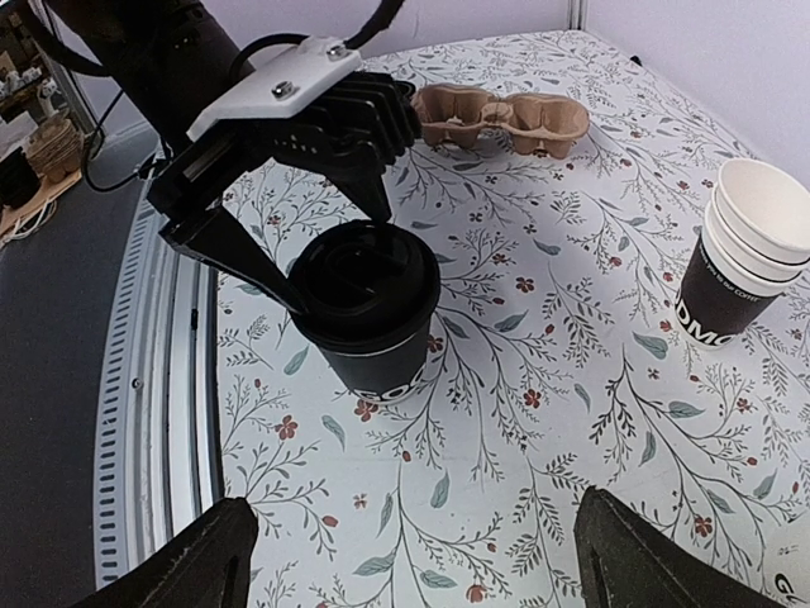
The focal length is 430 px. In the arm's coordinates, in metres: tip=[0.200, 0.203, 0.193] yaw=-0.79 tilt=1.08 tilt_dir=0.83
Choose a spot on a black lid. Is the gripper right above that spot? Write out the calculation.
Black lid: at (367, 278)
Spot straight below the gripper: (440, 555)
Error right in the image ≈ -0.028 m
Error up in the image ≈ 0.138 m
Image right, in the arm's axes = (cos(yaw), sin(yaw)) = (cos(-0.79), sin(-0.79)) = (0.704, -0.710)
Image up, in the arm's axes = (-sin(yaw), cos(yaw)) = (0.710, 0.704)
Move = error right × image right + error up × image up = -0.028 × (0.704, -0.710) + 0.138 × (0.710, 0.704) = (0.078, 0.117) m
New position = tip + move = (0.200, 0.203) + (0.078, 0.117) = (0.278, 0.320) m
Length of the move = √(0.078² + 0.117²) = 0.141 m
Lined up (within 0.02 m)? 0.141 ≥ 0.02, so no
